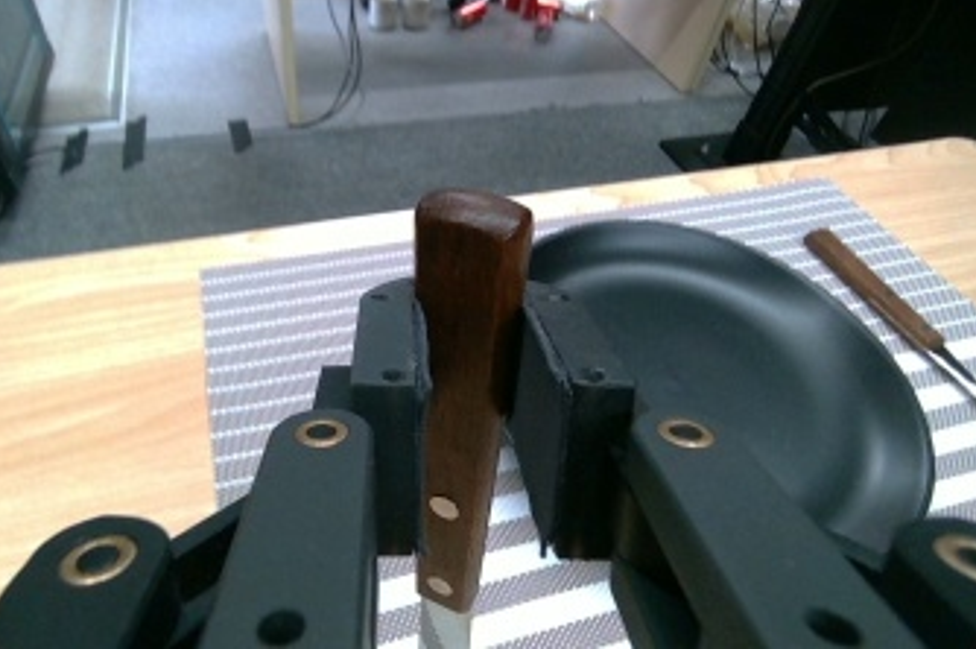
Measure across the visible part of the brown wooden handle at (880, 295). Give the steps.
Actual span ≈ 9.9 cm
Edges: (811, 231), (939, 350)
Span in pixels = √((939 - 811)² + (350 - 231)²) = 175 px
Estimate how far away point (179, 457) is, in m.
0.292
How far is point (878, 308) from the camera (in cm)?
37.6
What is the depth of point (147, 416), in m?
0.305
